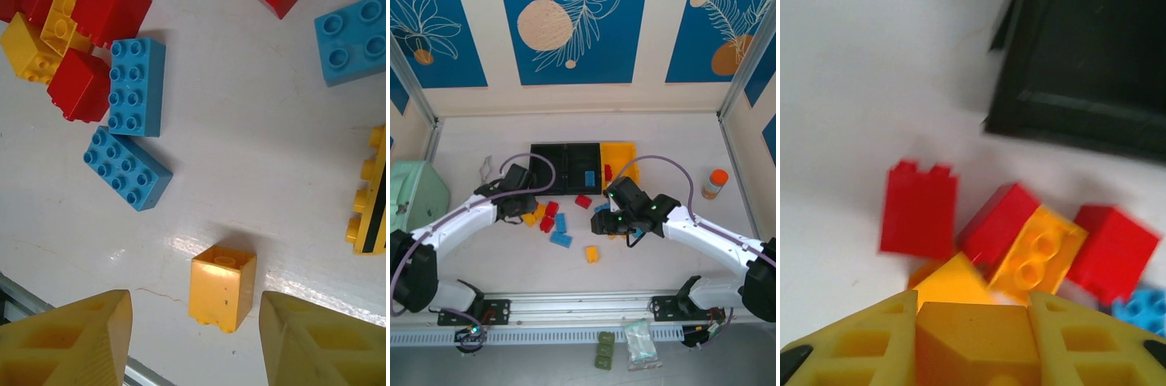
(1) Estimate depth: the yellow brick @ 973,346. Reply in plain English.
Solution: 7 cm, roughly.
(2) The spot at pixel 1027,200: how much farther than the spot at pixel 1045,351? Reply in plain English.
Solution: About 9 cm.
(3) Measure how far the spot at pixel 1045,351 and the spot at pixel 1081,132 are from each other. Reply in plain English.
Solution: I'd say 11 cm.
